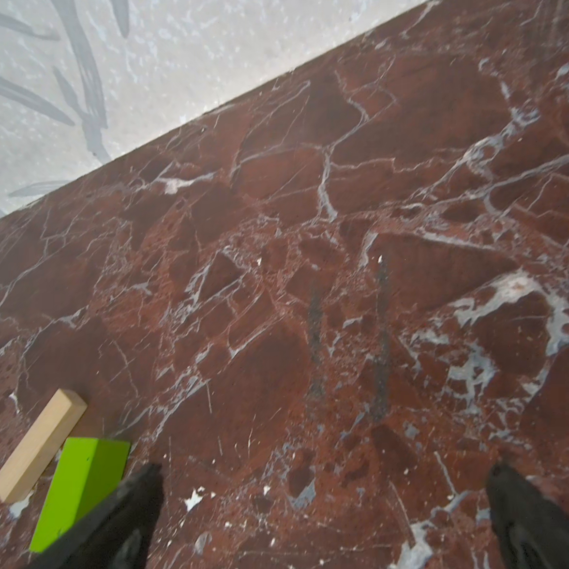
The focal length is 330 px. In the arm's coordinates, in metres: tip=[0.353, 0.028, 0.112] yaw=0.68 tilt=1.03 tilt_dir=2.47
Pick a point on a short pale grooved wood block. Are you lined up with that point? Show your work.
Short pale grooved wood block: pixel (19, 474)
Where the gripper would land if lowered straight down: (381, 485)
Gap right in the picture ~ -0.273 m
Gap up in the picture ~ 0.009 m
Picture right, in the arm's axes = (cos(yaw), sin(yaw)) = (cos(0.68), sin(0.68)) = (0.778, 0.629)
Picture up, in the arm's axes = (-sin(yaw), cos(yaw)) = (-0.629, 0.778)
Move = gap right * picture right + gap up * picture up = -0.273 * (0.778, 0.629) + 0.009 * (-0.629, 0.778) = (-0.218, -0.165) m
Target = tip + move = (0.353, 0.028) + (-0.218, -0.165) = (0.135, -0.137) m
Distance to move = sqrt((-0.218)**2 + (-0.165)**2) = 0.273 m
Lined up (within 0.02 m)? 0.273 >= 0.02, so no
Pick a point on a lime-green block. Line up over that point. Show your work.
Lime-green block: pixel (93, 460)
Where the gripper would land if lowered straight down: (381, 485)
Gap right in the picture ~ -0.184 m
Gap up in the picture ~ 0.015 m
Picture right, in the arm's axes = (cos(yaw), sin(yaw)) = (cos(0.68), sin(0.68)) = (0.778, 0.629)
Picture up, in the arm's axes = (-sin(yaw), cos(yaw)) = (-0.629, 0.778)
Move = gap right * picture right + gap up * picture up = -0.184 * (0.778, 0.629) + 0.015 * (-0.629, 0.778) = (-0.153, -0.104) m
Target = tip + move = (0.353, 0.028) + (-0.153, -0.104) = (0.200, -0.076) m
Distance to move = sqrt((-0.153)**2 + (-0.104)**2) = 0.185 m
Lined up before moving (within 0.02 m)? 0.185 >= 0.02, so no
